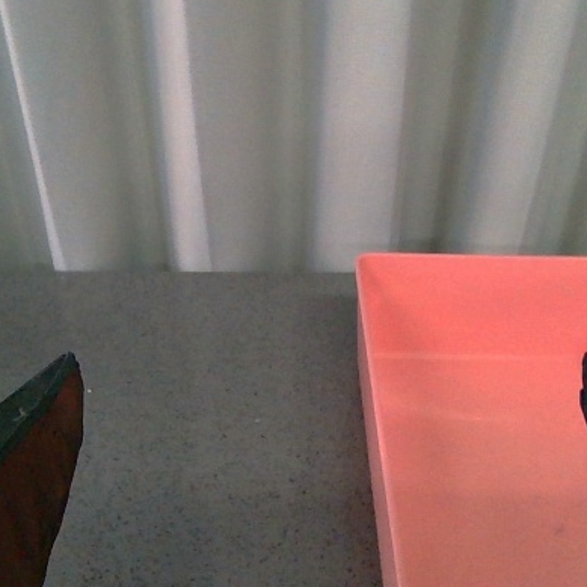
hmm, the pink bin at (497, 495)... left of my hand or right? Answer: Right.
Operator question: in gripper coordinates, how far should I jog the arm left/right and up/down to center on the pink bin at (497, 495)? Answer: Right by 5.9in / down by 11.7in.
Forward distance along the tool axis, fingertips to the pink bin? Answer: 7.6in.
